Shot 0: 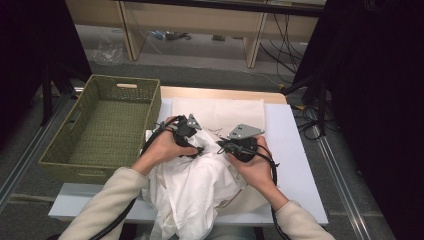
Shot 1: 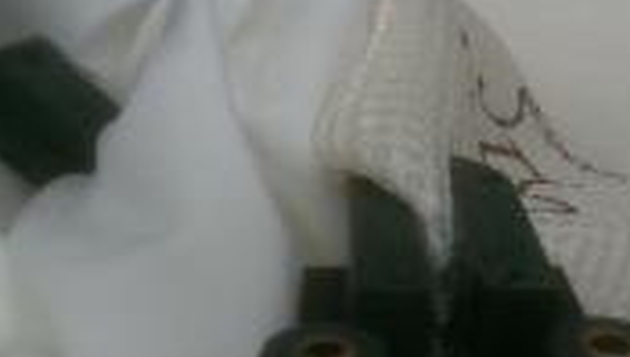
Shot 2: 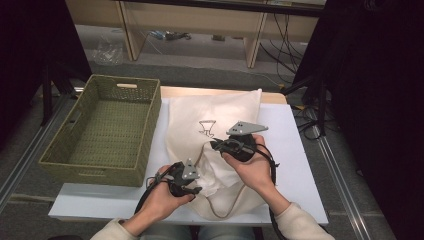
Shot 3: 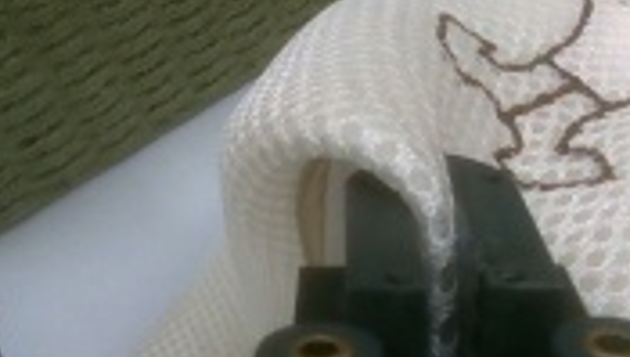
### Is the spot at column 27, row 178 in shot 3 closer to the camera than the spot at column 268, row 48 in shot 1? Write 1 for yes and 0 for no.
0

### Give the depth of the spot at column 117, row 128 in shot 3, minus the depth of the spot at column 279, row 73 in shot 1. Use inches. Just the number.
8.2

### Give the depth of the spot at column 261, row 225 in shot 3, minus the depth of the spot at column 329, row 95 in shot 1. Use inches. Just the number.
1.0

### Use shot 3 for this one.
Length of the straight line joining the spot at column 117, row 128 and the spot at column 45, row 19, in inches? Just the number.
2.3

